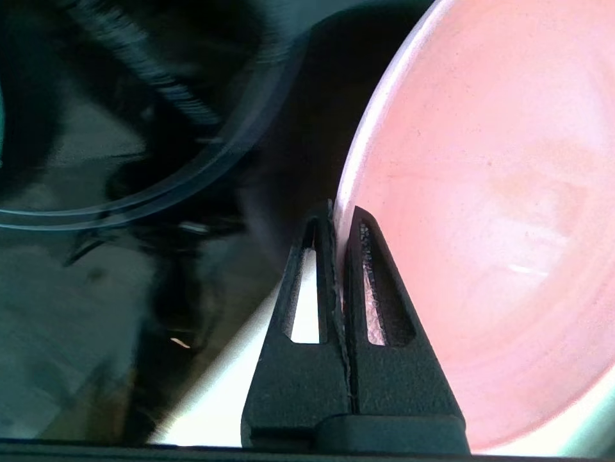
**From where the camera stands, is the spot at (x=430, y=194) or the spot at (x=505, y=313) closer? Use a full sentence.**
Checking the spot at (x=430, y=194) against the spot at (x=505, y=313), the one with less depth is the spot at (x=430, y=194).

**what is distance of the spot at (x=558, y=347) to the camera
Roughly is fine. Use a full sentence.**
The photo places the spot at (x=558, y=347) at a depth of 21 centimeters.

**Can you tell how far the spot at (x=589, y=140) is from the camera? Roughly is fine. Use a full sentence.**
The scene depth at the spot at (x=589, y=140) is 19 centimeters.

